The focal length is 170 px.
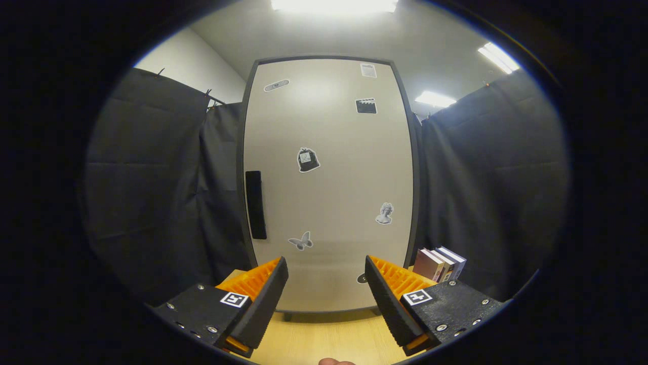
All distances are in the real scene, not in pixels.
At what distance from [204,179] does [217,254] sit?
0.605m

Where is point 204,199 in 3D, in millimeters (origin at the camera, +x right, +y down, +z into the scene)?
(-839, 84, 894)

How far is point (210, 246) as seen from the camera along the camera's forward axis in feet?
2.874

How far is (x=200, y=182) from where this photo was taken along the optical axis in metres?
0.895

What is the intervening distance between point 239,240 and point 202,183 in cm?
51.8

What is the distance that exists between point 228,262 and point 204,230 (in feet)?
0.991

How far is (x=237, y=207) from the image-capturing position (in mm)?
968

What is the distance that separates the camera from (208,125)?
97.6 centimetres

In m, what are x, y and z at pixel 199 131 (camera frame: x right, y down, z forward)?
(-0.977, -0.500, 0.904)

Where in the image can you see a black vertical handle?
(256, 204)

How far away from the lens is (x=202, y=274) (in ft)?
2.393

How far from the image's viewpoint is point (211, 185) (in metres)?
0.921

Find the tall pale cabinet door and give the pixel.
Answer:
[329, 177]

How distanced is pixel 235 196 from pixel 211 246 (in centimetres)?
45.1

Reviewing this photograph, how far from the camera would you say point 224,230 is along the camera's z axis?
933 mm

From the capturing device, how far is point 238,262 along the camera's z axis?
3.056 ft

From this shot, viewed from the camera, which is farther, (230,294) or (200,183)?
(200,183)

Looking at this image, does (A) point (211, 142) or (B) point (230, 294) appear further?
(A) point (211, 142)
